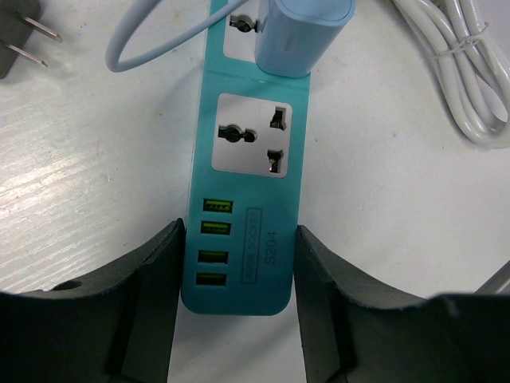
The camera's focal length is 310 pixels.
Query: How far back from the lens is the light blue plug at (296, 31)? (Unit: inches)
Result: 4.3 inches
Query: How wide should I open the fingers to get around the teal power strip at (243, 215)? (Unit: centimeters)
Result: 4.8 centimeters
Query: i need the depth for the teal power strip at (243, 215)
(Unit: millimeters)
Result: 135 millimeters
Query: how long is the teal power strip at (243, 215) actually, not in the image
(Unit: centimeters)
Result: 10.9 centimeters
